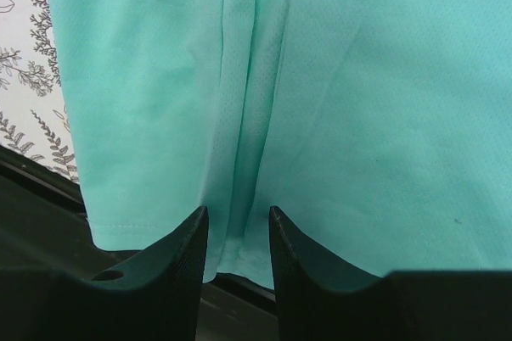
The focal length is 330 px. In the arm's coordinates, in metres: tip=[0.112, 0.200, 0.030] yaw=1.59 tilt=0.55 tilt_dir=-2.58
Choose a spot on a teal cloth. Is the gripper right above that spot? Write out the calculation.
Teal cloth: at (337, 93)
Spot straight below the gripper: (250, 194)
Error right in the image ≈ 0.036 m
Error up in the image ≈ 0.051 m
Image right, in the arm's axes = (cos(yaw), sin(yaw)) = (cos(1.59), sin(1.59)) = (-0.019, 1.000)
Image up, in the arm's axes = (-sin(yaw), cos(yaw)) = (-1.000, -0.019)
Move = error right · image right + error up · image up = 0.036 · (-0.019, 1.000) + 0.051 · (-1.000, -0.019) = (-0.052, 0.035) m
Target = tip + move = (0.112, 0.200) + (-0.052, 0.035) = (0.060, 0.235) m
Distance to move = √((-0.052)² + 0.035²) = 0.063 m
Lined up (within 0.02 m)? 0.063 ≥ 0.02, so no
